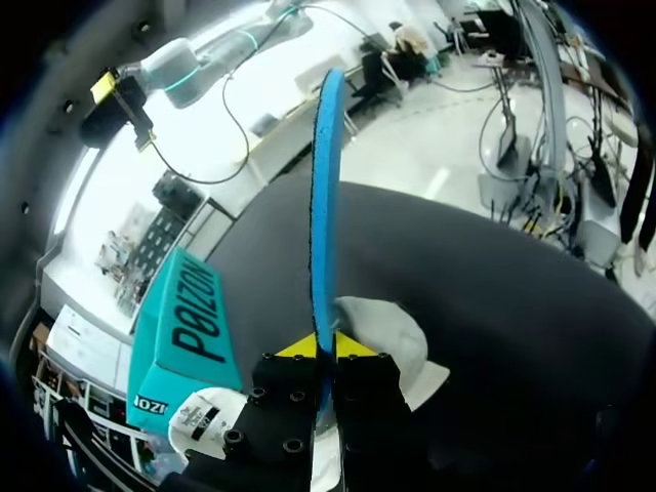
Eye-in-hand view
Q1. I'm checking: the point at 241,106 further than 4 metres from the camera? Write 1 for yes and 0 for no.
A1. 0

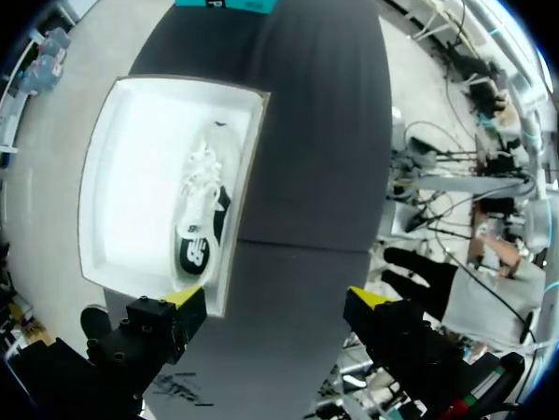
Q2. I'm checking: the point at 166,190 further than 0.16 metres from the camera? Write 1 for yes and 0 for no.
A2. 1

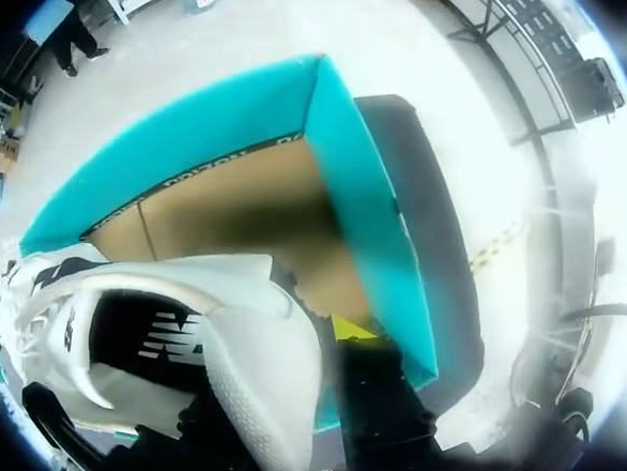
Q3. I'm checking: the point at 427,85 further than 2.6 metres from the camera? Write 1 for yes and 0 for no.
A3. 0

